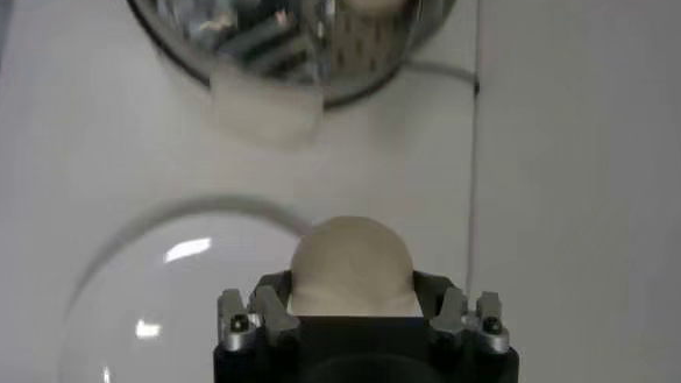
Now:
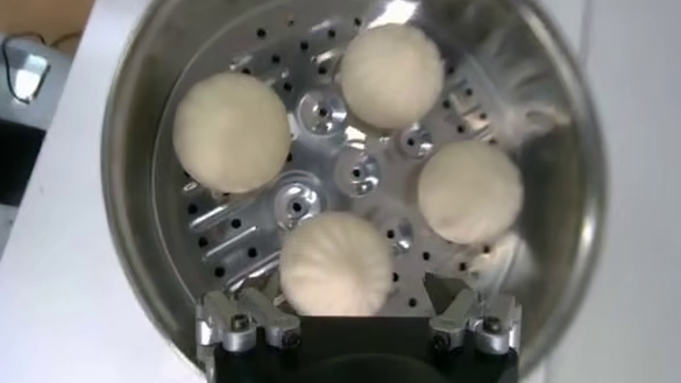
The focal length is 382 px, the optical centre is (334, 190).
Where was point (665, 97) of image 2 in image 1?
out of view
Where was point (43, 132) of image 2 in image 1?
[1, 64]
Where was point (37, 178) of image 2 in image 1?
[13, 23]
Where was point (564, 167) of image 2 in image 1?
out of view
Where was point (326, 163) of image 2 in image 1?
out of view
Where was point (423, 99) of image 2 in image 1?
out of view
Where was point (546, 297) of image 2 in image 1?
[427, 7]
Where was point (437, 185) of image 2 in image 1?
out of view
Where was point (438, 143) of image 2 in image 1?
out of view
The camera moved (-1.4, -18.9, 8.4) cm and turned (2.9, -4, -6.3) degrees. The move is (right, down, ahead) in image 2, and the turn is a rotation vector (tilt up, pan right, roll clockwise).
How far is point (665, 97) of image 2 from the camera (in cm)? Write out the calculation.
Same point in image 1: out of view, so can't triangulate
Estimated depth: about 39.8 cm
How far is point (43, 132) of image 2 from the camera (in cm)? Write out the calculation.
Same point in image 1: (1, 64)
Lens distortion: small
Without the rotation = (1, 64) rotated by (-2.9, 4, 6.3) degrees = (64, 60)
Disparity in y = 60 - 132 = -72 px
Pixels from centre = 60 - 190 = -130 px
Depth = (focal length * move down - pixels from centre * move ahead) / disparity = (382 * (-18.9) - (-130) * 8.4) / (-72) = (-7219.8 - (-1092)) / (-72) = -6127.8 / (-72) = 85.1 cm
